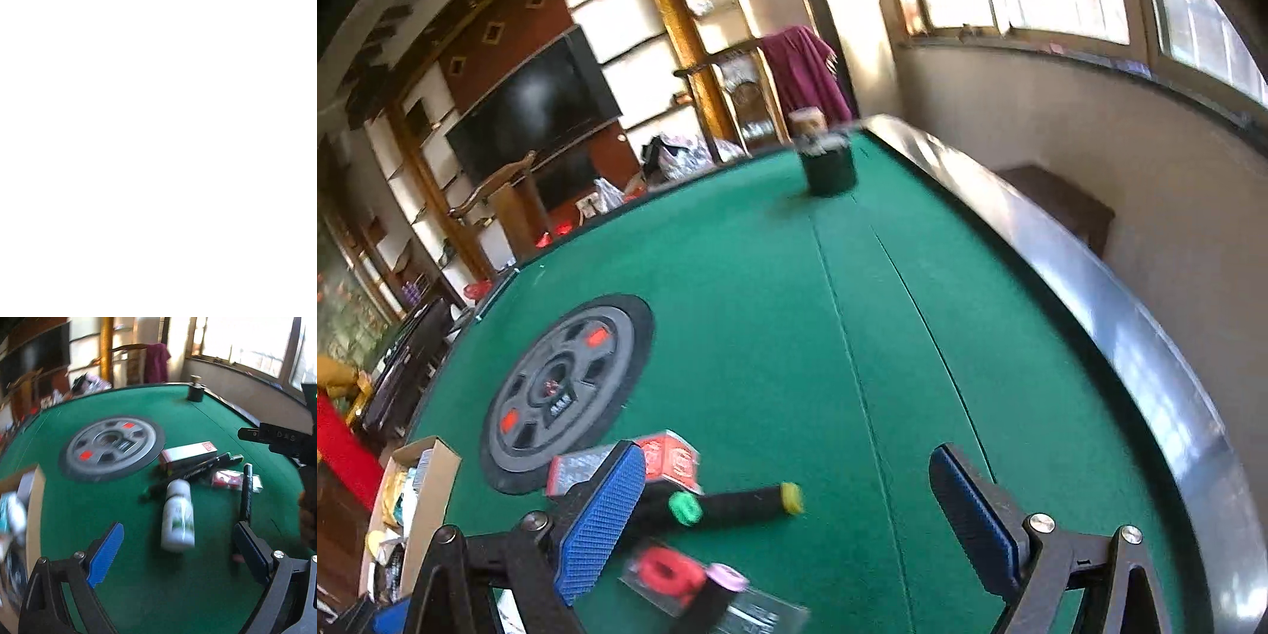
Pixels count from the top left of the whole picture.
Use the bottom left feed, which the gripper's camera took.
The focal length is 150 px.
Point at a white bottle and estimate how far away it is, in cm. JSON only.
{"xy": [178, 514], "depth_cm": 14.9}
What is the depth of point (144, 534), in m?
0.16
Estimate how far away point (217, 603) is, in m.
0.12
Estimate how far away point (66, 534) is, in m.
0.14
